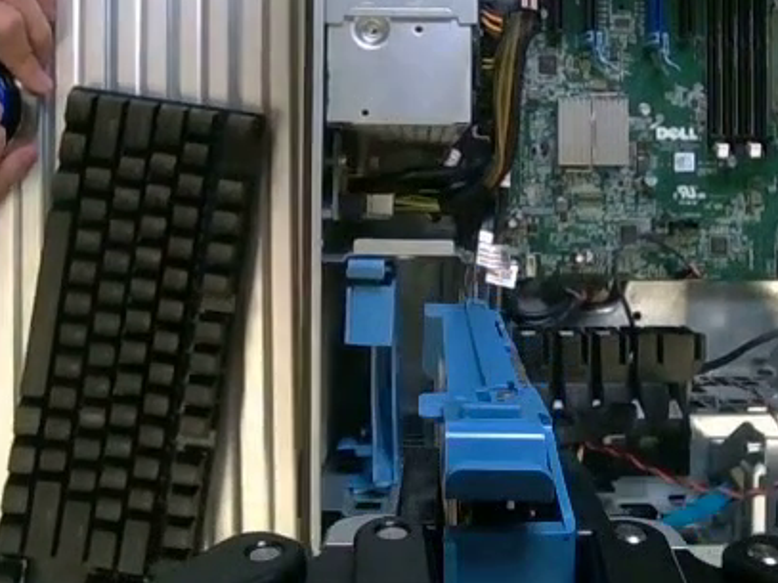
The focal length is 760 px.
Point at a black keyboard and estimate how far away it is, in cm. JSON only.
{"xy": [155, 184], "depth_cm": 45.6}
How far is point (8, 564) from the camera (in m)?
0.456
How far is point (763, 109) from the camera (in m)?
0.479
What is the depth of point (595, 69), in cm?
47.7
